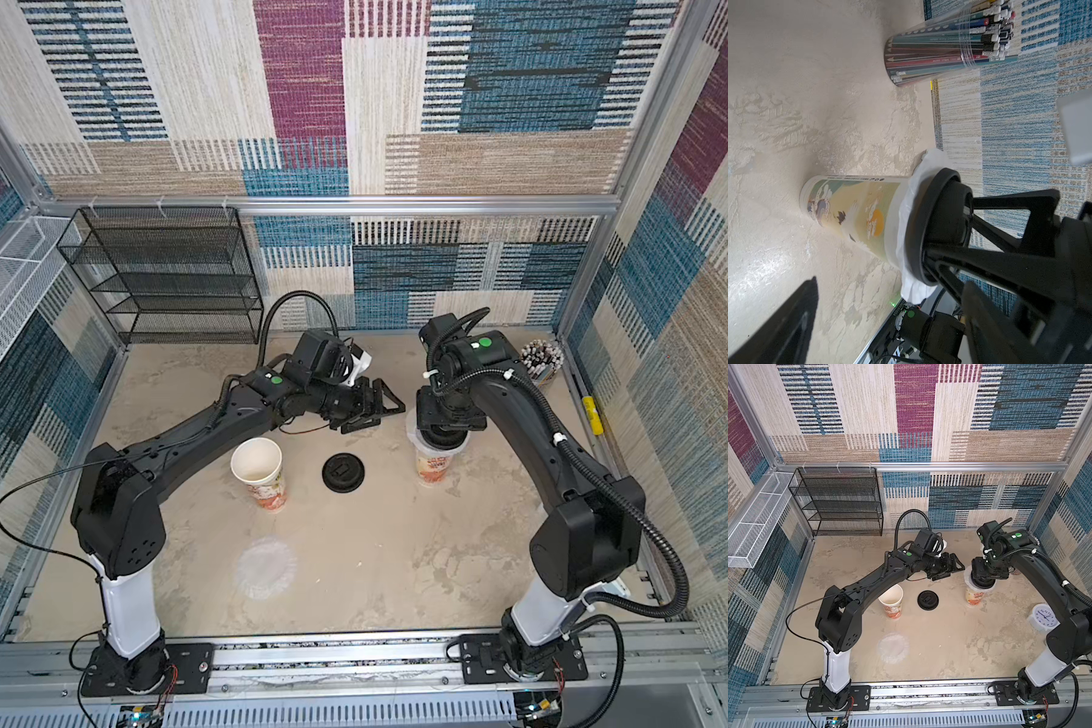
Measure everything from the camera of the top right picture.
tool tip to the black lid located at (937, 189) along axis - 6.9 cm.
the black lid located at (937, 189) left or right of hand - Right.
